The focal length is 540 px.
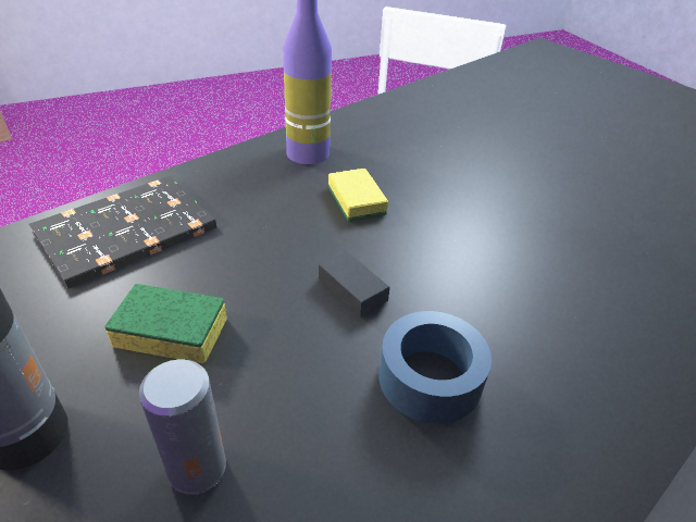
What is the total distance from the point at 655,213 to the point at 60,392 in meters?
0.87

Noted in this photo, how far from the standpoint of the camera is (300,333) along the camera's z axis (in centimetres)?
64.2

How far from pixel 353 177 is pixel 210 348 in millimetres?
375

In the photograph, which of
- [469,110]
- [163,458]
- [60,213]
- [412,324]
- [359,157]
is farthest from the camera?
[469,110]

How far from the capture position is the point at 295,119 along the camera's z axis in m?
0.88

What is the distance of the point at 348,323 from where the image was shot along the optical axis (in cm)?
65.7

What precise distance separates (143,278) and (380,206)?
1.148 ft

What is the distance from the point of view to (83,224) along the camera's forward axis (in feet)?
2.48

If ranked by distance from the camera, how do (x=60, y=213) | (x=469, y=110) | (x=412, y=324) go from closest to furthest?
(x=412, y=324), (x=60, y=213), (x=469, y=110)

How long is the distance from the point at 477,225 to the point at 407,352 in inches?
11.31

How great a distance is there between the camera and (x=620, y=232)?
821 millimetres

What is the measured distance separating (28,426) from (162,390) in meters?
0.16

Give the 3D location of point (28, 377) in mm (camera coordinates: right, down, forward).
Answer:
(-274, 100, 463)

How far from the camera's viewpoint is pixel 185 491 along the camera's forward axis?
48.2 cm

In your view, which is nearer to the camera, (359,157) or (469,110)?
(359,157)

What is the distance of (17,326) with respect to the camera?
1.475ft

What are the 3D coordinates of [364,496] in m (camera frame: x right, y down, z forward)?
(0.015, 0.216, 0.496)

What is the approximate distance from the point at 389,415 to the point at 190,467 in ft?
0.68

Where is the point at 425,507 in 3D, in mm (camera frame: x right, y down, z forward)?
(71, 224, 491)

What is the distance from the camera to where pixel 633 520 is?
49.0cm

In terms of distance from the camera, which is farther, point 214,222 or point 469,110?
point 469,110

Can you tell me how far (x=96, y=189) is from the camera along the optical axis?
2446 mm
